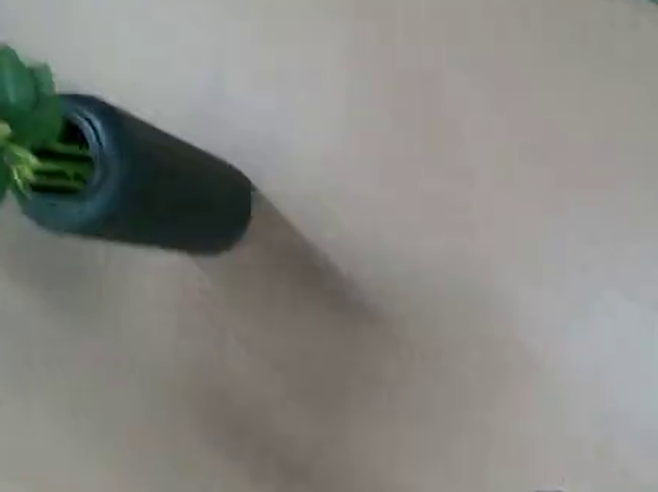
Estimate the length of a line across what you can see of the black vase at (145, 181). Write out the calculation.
Physical span ≈ 8.7 cm
Endpoints: (119, 241), (167, 134)
Apparent span = √((167 - 119)² + (241 - 134)²) = 117 px
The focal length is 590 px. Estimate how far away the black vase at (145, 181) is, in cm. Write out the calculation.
Depth = focal length × physical span / apparent span = 590 × 8.7 / 117 = 43.9 cm
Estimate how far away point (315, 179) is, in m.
0.542
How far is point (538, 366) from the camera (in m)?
0.502
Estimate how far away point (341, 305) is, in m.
0.536
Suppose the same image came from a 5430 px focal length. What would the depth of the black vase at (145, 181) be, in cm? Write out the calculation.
Depth = focal length × physical span / apparent span = 5430 × 8.7 / 117 = 403.8 cm
